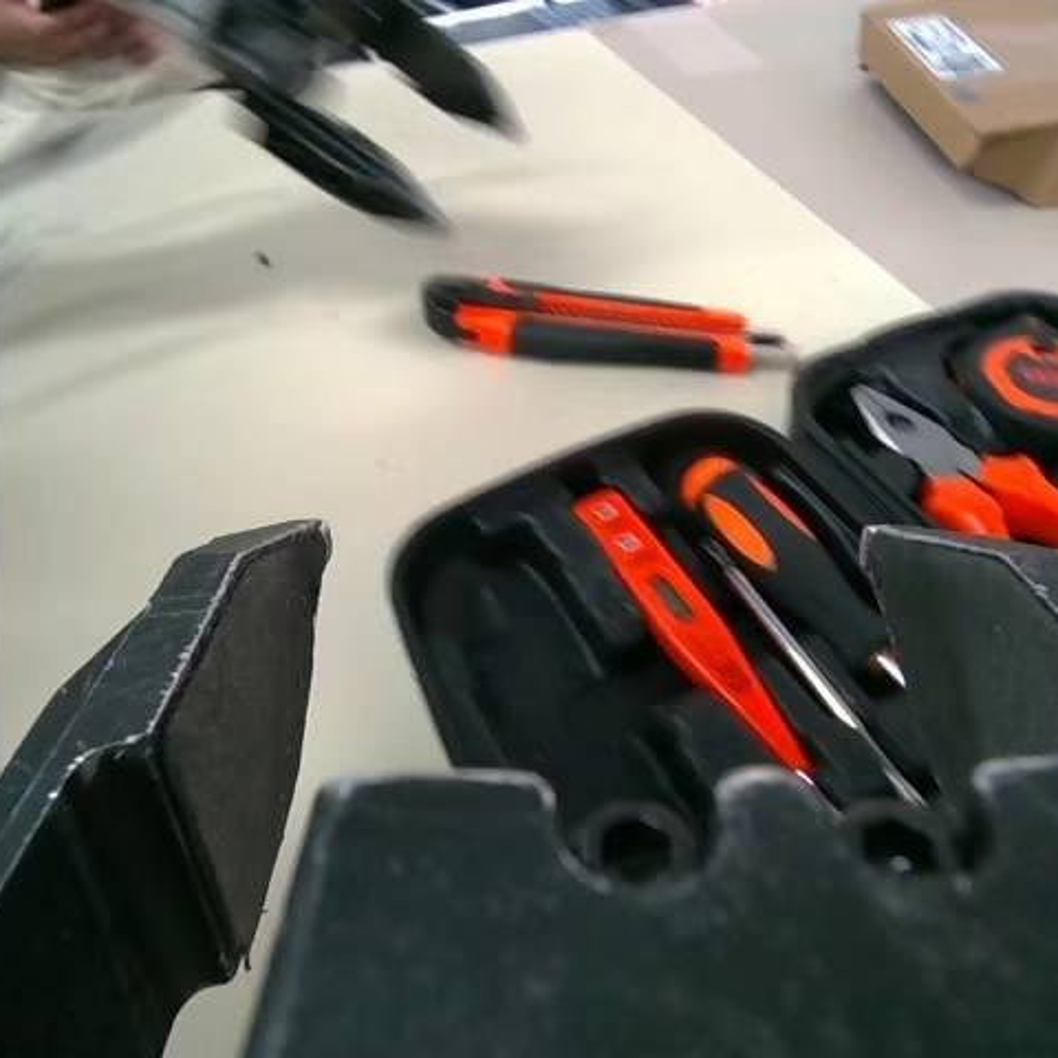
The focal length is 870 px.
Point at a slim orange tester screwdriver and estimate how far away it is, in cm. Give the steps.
Position in the image: (673, 605)
Edge pixels: (668, 655), (719, 617)
Span in pixels = √((719 − 668)² + (655 − 617)²) = 64 px
True span ≈ 1.9 cm
Depth = focal length × true span ÷ span in pixels = 870 × 1.9 ÷ 64 = 25.8 cm
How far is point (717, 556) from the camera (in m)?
0.270
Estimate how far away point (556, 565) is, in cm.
26.9
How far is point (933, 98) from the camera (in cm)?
36.0
